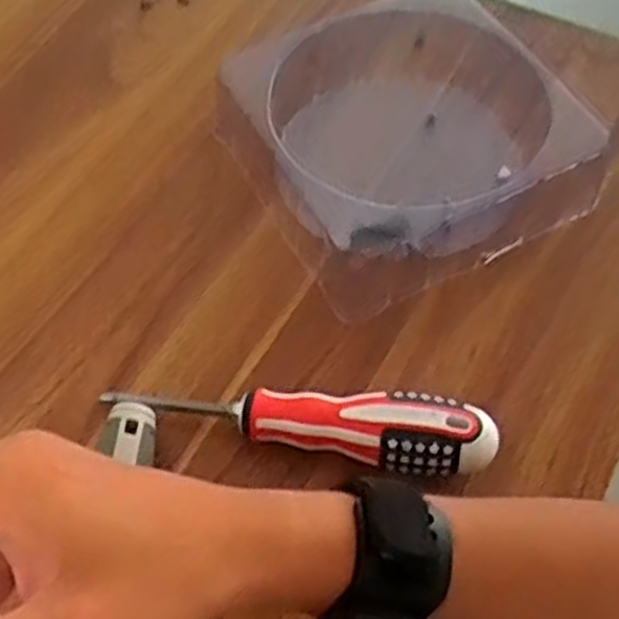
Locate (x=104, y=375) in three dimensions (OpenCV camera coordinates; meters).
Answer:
(-0.107, 0.035, 0.424)

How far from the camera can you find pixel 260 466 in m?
0.395

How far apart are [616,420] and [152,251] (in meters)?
0.262

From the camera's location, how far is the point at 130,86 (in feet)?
1.797

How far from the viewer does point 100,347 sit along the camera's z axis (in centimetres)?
43.4

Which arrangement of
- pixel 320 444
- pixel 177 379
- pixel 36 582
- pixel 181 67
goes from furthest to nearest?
1. pixel 181 67
2. pixel 177 379
3. pixel 320 444
4. pixel 36 582

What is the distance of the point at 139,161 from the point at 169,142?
2.3cm

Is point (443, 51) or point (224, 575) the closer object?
point (224, 575)

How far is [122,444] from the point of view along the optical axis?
0.372 meters

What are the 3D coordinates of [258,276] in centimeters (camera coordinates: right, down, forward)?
(-2.8, -1.8, 45.6)

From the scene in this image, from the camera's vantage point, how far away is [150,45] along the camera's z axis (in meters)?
0.575

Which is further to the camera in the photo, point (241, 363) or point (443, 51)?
point (443, 51)

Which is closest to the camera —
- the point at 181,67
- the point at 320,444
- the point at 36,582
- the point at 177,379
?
the point at 36,582

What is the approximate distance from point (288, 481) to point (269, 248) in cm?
14.1

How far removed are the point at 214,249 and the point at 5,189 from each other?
135 mm

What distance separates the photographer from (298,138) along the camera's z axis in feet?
1.704

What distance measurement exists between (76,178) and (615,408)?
0.330m

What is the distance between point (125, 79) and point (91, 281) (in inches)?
6.44

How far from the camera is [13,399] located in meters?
0.413

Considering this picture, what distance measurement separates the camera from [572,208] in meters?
0.529

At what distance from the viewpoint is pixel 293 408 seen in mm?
384

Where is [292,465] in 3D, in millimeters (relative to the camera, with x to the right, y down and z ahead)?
(-8, 75, 393)

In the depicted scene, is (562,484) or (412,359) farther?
(412,359)
